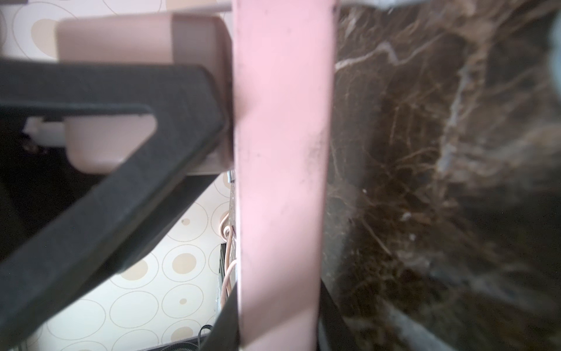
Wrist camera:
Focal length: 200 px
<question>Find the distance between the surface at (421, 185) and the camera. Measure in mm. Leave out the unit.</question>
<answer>65</answer>
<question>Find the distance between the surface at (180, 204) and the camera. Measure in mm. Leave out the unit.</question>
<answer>83</answer>
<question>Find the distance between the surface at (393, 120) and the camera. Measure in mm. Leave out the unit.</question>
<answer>76</answer>
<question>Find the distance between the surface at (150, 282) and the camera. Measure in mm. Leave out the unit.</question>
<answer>518</answer>
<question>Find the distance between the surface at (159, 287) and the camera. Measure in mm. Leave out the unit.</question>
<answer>528</answer>
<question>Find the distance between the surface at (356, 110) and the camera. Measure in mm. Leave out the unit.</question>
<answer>94</answer>
